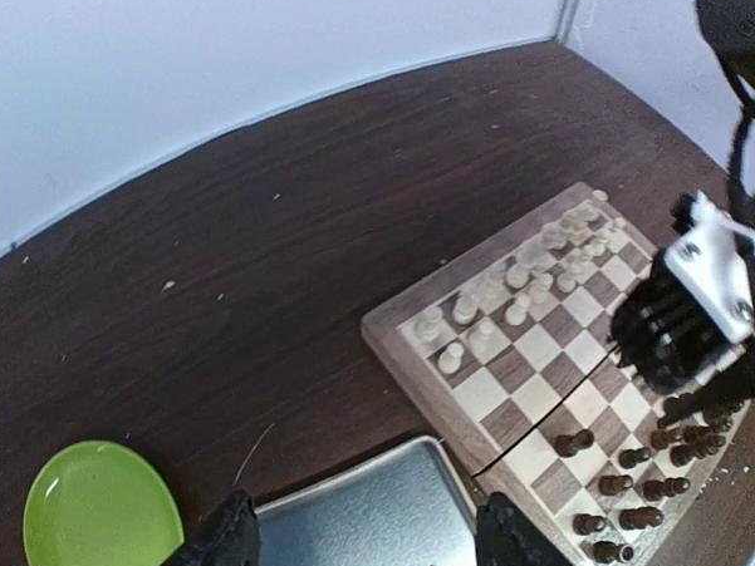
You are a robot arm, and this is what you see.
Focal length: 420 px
[request] Is the target, the silver tray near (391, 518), left or right of where the fingers are?
1: right
2: left
[reply] 1
[request] how much further forward from the jaw tips to the green dish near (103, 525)
1: 146 millimeters
2: 90 millimeters
3: 236 millimeters
4: 384 millimeters
[reply] 2
[request] What forward advance puts the fingertips level with the small dark pawn near (631, 458)?
1: 116 millimeters
2: 179 millimeters
3: 276 millimeters
[reply] 1
[request] In tool terms, how much left/right and up/down until the tool tip points at the green dish?
1: 202 millimeters to the right and 177 millimeters up
2: 202 millimeters to the left and 177 millimeters down
3: 202 millimeters to the right and 177 millimeters down
4: 202 millimeters to the left and 177 millimeters up
[reply] 2
[request] In the approach direction, what's the distance between the fingertips and the silver tray?
1: 115 millimeters
2: 63 millimeters
[reply] 1
[request] Lateral offset, tool tip to the small dark pawn near (631, 458)?
1: 189 millimeters to the left
2: 189 millimeters to the right
[reply] 2
